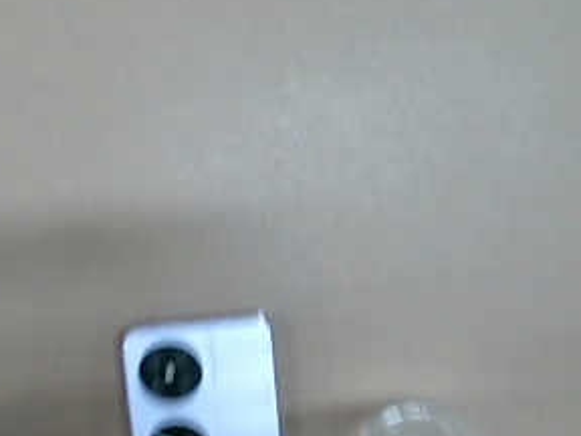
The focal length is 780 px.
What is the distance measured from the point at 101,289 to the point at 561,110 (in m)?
0.246

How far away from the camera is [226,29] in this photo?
0.391 meters

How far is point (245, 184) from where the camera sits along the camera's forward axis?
0.393 m

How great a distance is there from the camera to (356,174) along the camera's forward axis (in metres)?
0.400

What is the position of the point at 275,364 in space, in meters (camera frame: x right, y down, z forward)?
(-0.008, 0.075, 0.398)

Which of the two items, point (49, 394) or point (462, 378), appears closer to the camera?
point (49, 394)

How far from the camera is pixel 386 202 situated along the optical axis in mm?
402

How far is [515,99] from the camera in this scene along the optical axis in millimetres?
407

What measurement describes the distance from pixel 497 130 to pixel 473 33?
0.049 m

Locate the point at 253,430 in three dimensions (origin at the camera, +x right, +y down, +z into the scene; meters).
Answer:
(-0.019, 0.108, 0.387)

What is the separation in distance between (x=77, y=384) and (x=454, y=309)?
197mm

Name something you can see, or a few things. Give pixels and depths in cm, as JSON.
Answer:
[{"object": "phone", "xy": [202, 410], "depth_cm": 38.3}]

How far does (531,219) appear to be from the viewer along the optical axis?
41.0cm

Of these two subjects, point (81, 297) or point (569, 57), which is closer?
point (81, 297)

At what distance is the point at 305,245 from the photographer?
1.305 ft

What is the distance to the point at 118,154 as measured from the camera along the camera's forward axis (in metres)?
0.385

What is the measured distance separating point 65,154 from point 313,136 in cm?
12.3
